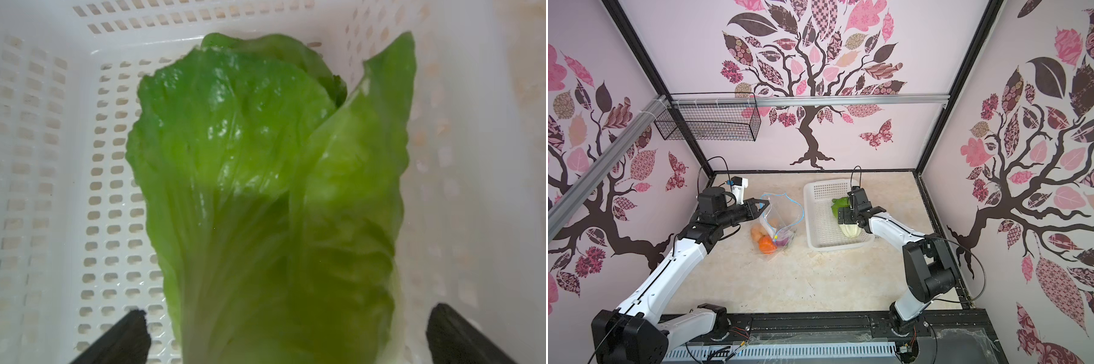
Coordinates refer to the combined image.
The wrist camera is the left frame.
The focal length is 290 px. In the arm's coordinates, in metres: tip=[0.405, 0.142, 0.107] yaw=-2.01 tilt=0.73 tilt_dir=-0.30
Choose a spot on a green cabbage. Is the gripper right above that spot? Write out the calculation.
Green cabbage: at (244, 162)
Where the gripper would land: (285, 321)
Offset right in the image ≈ -0.009 m
Offset up in the image ≈ 0.045 m
Image right, in the arm's axes = (cos(yaw), sin(yaw)) = (cos(-2.01), sin(-2.01)) = (-0.425, -0.905)
Image up, in the arm's axes = (-sin(yaw), cos(yaw)) = (0.905, -0.425)
Move = offset right * image right + offset up * image up = -0.009 * (-0.425, -0.905) + 0.045 * (0.905, -0.425) = (0.045, -0.011) m
New position = tip + move = (0.405, 0.142) + (0.045, -0.011) = (0.450, 0.131) m
Distance to move = sqrt(0.045^2 + (-0.011)^2) = 0.046 m
Lined up (within 0.02 m)? 0.046 >= 0.02, so no
